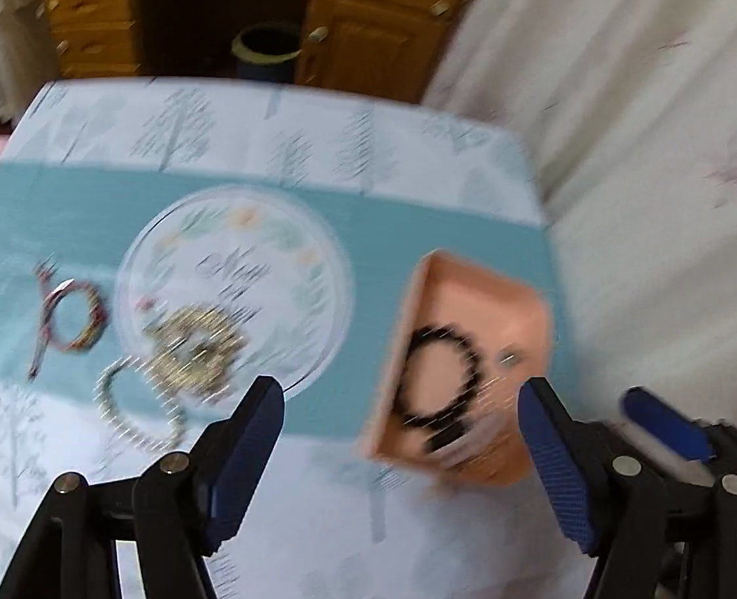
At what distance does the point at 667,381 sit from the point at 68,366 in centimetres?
52.6

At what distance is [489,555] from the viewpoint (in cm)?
28.7

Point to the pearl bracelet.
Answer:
(133, 412)

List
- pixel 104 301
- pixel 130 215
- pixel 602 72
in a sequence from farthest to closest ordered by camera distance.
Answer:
pixel 602 72, pixel 130 215, pixel 104 301

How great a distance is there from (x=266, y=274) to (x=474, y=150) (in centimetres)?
29.4

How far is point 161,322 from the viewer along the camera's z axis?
301 mm

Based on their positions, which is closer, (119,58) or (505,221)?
(505,221)

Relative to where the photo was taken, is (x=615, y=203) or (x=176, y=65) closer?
(x=615, y=203)

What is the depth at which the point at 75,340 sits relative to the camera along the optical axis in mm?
273

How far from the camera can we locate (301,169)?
0.387 metres

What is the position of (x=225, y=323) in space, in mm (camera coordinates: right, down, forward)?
(-117, 20, 315)

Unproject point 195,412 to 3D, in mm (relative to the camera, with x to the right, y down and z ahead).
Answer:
(-135, 88, 283)

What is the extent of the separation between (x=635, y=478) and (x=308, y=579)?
0.916ft

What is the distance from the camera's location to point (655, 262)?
0.940ft

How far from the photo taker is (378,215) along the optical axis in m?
0.387

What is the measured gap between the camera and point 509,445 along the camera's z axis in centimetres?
31.8

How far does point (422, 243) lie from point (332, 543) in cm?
28.2

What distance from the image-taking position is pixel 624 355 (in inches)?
13.34
